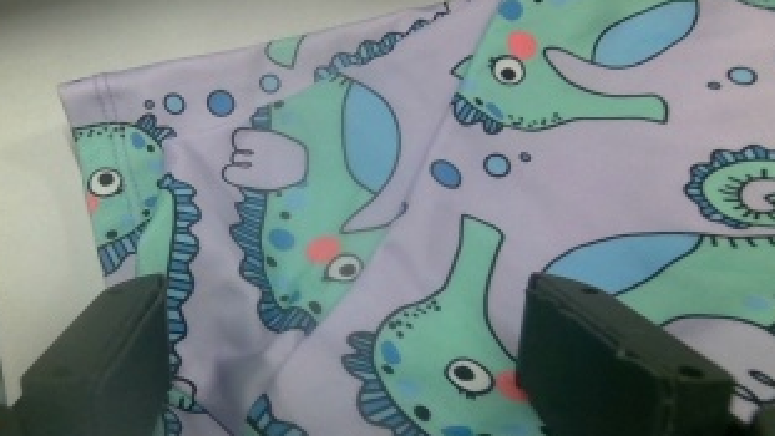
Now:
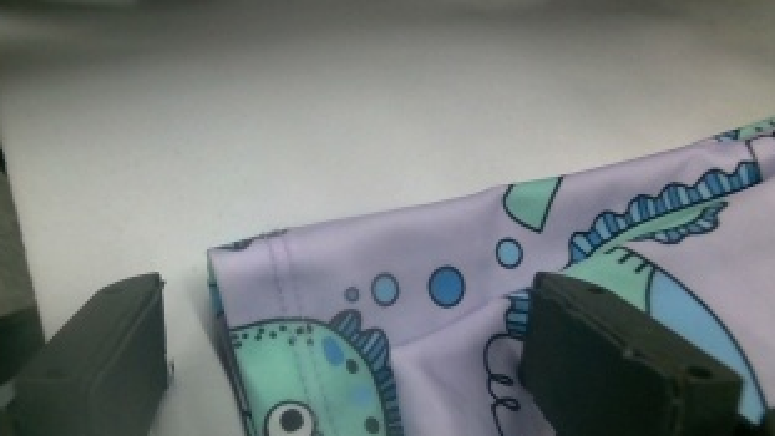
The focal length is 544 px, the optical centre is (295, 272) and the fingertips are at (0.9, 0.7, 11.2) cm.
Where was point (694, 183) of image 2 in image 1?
[406, 30]
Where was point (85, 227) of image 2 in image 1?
[5, 104]
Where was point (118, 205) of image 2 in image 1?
[27, 89]
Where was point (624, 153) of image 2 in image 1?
[352, 18]
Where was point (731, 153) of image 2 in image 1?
[432, 9]
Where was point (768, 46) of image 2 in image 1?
out of view
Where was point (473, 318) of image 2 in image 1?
[237, 121]
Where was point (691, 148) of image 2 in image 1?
[402, 11]
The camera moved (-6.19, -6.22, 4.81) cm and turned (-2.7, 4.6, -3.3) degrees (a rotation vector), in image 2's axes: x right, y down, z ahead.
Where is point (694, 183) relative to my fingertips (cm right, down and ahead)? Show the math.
Match in image 1: (406, 30)
Lens distortion: small
Corrected for the turn = (406, 30) rotated by (2.7, -4.6, 3.3) degrees = (378, 8)
Disparity in x = 378 - 694 = -316 px
Pixels from centre = 378 - 295 = 83 px
Depth = (focal length × move right - pixels from centre × move ahead) / disparity = (544 × (-6.19) - 83 × 4.81) / (-316) = (-3367.36 - 399.23) / (-316) = -3766.59 / (-316) = 11.9 cm
Right of the camera = (x - centre x) × depth / focal length = (694 - 295) × 11.9 / 544 = 8.7 cm
Down from the camera = (y - centre y) × depth / focal length = (183 - 272) × 11.9 / 544 = -1.9 cm
From the fingertips = (right, down, depth) - fingertips = (8.7, -1.9, 11.9) - (0.9, 0.7, 11.2) = (7.8, -2.6, 0.7) cm
Between the fingers? no
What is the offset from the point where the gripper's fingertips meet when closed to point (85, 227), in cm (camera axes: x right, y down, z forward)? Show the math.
Match in image 1: (5, 104)
Lens distortion: small
Corrected for the turn = (5, 104) rotated by (2.7, -4.6, 3.3) degrees = (-48, 48)
Disparity in y = 48 - 227 = -179 px
Pixels from centre = 48 - 272 = -224 px
Depth = (focal length × move down - pixels from centre × move ahead) / disparity = (544 × (-6.22) - (-224) × 4.81) / (-179) = (-3383.68 - (-1077.44)) / (-179) = -2306.24 / (-179) = 12.9 cm
Right of the camera = (x - centre x) × depth / focal length = (85 - 295) × 12.9 / 544 = -5.0 cm
Down from the camera = (y - centre y) × depth / focal length = (227 - 272) × 12.9 / 544 = -1.1 cm
From the fingertips = (right, down, depth) - fingertips = (-5.0, -1.1, 12.9) - (0.9, 0.7, 11.2) = (-5.9, -1.8, 1.7) cm
Between the fingers? no
